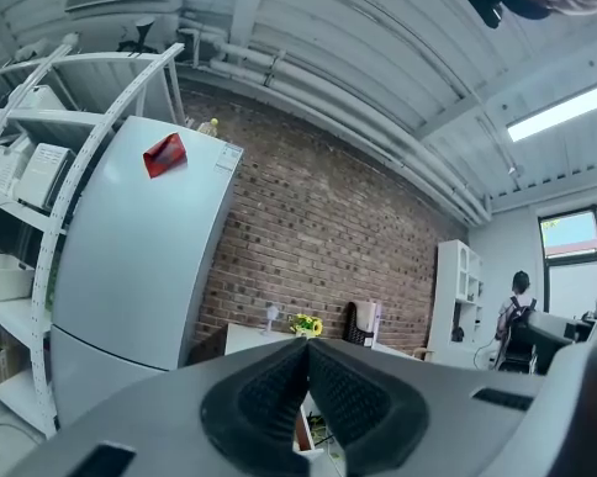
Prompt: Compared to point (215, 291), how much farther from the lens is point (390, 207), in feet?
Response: About 2.5 ft

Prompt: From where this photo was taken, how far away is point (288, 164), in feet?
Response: About 5.2 ft

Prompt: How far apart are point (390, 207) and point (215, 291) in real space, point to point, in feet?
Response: About 6.2 ft

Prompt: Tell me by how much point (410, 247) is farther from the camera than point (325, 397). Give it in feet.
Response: About 6.1 ft

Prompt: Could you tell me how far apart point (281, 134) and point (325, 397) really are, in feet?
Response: About 6.2 ft

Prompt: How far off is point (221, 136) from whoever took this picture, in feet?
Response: About 4.7 ft

